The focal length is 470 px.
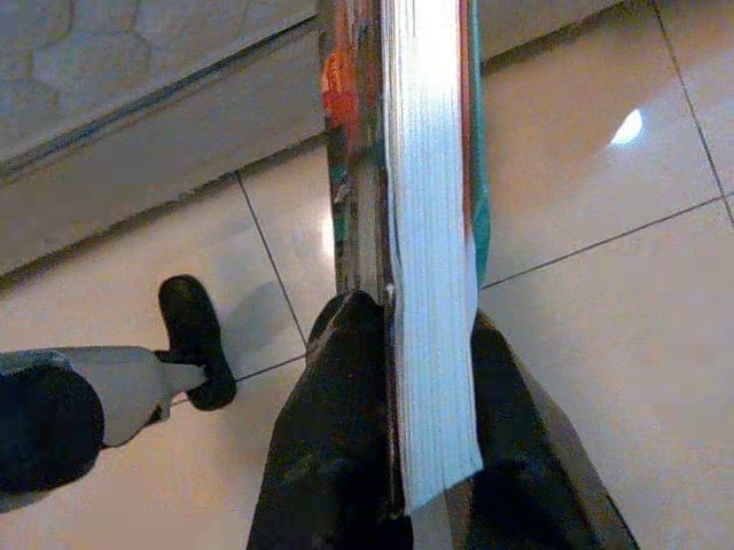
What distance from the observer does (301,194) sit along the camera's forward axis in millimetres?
606

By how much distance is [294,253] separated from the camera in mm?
612

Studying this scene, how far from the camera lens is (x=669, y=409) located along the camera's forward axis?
0.607 m

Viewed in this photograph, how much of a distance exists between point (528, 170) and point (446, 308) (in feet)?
1.874

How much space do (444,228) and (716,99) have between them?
0.685m

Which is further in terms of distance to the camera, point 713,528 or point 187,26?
point 713,528

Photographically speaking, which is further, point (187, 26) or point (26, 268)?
point (26, 268)

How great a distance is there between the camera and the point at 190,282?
0.625m

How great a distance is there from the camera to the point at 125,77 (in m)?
0.267

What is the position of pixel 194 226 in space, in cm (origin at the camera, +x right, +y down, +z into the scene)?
(-23.0, -5.9, 61.4)

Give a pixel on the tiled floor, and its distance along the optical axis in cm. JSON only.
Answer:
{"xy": [596, 171], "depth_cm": 58.4}

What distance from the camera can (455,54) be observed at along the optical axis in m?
0.071

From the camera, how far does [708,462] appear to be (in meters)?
0.609

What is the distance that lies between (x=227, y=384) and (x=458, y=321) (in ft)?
2.045

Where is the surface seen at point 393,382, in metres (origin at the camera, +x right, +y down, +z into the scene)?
(0.004, 0.015, 0.064)

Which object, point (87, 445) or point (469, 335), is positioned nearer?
point (469, 335)

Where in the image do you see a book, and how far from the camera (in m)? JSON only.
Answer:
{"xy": [427, 228], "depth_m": 0.067}

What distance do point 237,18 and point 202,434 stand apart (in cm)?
55.5

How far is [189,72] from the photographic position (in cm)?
29.1
